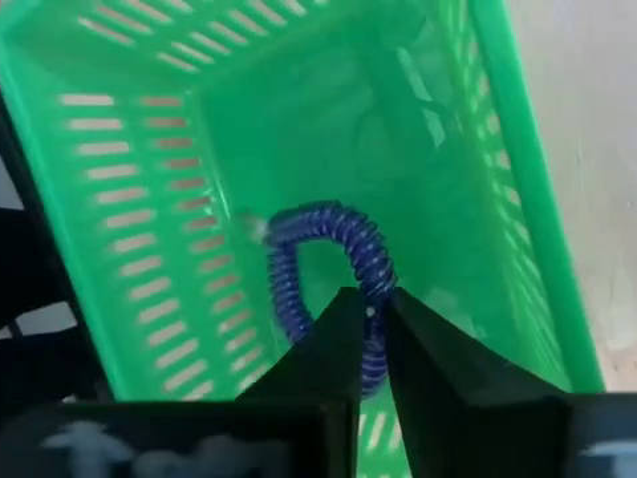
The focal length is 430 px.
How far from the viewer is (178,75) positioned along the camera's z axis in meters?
0.14

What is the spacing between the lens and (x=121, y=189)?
0.13 m

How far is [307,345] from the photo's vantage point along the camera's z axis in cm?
7.4

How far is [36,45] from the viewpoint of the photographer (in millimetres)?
111

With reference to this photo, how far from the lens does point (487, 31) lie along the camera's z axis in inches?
2.51

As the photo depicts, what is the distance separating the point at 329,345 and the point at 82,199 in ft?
0.28

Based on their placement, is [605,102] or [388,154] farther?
[388,154]

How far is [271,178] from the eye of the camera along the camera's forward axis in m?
0.15

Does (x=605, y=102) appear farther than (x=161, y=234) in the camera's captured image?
No

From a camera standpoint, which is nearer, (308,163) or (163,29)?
(163,29)

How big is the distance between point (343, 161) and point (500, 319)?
6.7cm

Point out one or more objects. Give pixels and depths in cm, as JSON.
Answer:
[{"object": "blue-purple spring keychain", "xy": [317, 222], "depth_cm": 11.8}, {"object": "green slotted tray", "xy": [116, 199], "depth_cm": 12.6}]

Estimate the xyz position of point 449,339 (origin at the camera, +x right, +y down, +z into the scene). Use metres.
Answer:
(0.023, 0.018, 0.075)

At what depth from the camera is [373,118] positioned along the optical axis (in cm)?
12.8

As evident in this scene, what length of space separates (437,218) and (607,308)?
52 millimetres

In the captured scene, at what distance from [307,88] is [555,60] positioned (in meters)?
0.07

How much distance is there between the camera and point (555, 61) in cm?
10.7

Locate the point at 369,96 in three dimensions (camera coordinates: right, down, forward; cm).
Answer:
(1.5, -4.2, 12.7)
